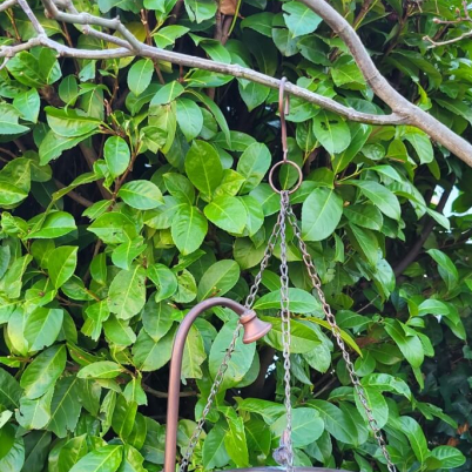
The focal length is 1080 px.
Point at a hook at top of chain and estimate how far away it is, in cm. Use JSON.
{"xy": [284, 142], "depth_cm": 115.9}
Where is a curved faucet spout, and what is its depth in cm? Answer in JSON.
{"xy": [176, 377], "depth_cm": 111.8}
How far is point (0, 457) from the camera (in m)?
1.389
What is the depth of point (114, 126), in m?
1.398
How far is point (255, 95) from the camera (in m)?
1.410
